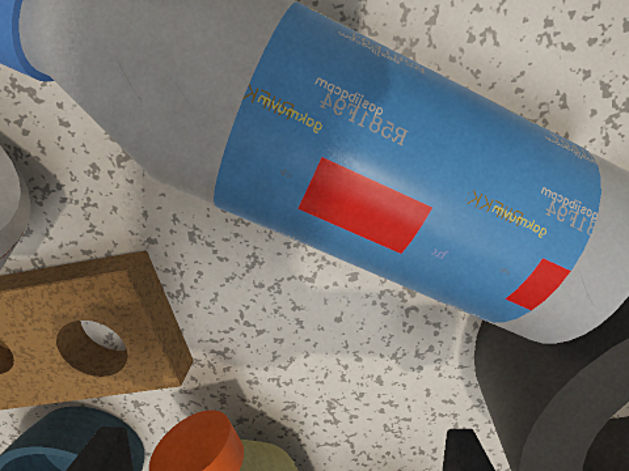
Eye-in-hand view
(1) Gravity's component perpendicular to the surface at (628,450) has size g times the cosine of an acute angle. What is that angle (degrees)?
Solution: 90
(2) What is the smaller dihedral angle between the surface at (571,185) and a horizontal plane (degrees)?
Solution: 43
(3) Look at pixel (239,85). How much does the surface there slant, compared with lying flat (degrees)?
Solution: 20
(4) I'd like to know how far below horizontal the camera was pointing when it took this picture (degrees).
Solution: 65
